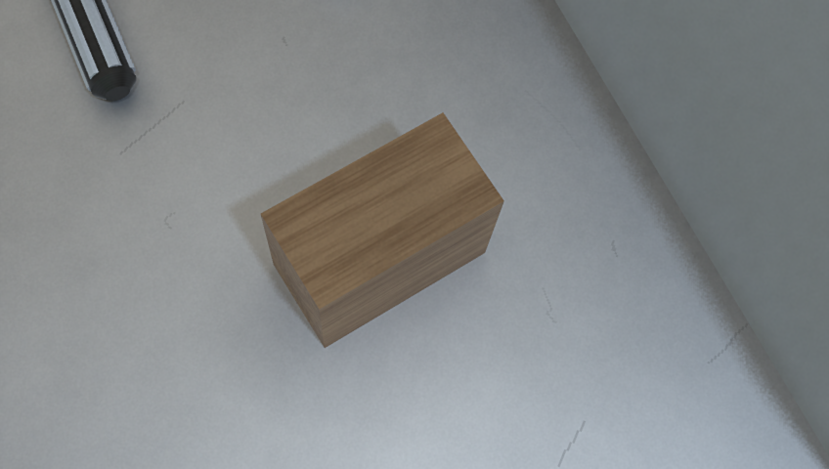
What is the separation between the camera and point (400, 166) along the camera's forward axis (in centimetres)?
26.1

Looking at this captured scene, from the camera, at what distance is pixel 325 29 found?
32.0cm

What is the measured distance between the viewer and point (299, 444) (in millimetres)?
279

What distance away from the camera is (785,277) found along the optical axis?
26.7 centimetres

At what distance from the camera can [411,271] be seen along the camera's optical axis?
0.878 feet

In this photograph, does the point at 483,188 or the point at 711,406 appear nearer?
the point at 483,188

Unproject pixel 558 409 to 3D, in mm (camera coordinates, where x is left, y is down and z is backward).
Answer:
(-39, 47, -286)

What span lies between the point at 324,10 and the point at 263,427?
127mm

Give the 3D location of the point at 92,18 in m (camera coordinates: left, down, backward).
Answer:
(0.092, -0.062, -0.301)

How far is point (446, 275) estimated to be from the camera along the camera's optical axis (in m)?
0.295

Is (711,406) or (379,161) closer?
(379,161)

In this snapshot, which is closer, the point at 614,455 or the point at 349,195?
the point at 349,195

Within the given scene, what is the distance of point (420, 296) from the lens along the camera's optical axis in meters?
0.294

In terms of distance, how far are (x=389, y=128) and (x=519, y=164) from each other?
40mm

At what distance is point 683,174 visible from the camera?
0.295 meters

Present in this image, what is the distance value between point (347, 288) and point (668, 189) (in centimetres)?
11.0

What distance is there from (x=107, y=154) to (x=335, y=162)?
2.58 inches
